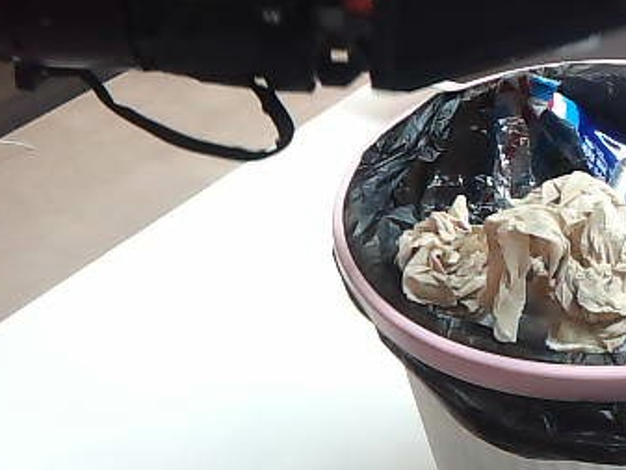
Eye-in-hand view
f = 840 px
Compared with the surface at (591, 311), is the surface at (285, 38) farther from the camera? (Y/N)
N

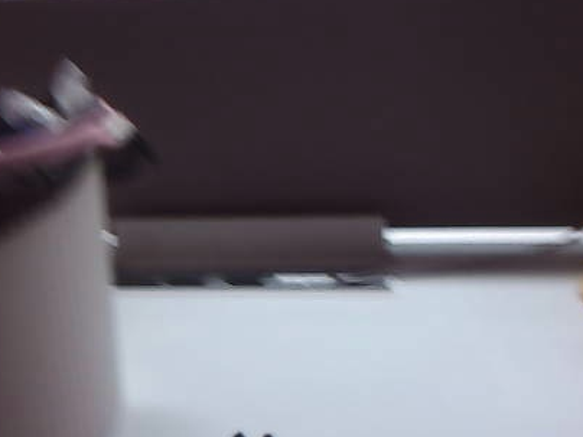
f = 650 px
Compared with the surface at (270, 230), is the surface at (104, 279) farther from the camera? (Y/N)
N

